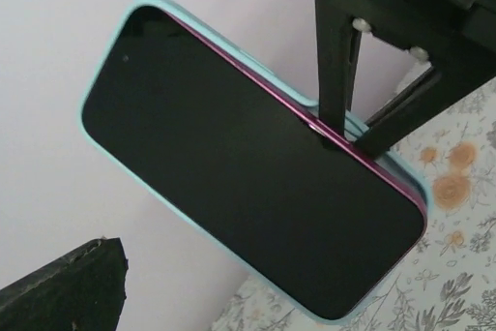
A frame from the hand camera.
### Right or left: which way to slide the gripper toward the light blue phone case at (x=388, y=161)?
Right.

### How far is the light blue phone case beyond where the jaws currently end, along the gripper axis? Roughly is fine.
7 centimetres.

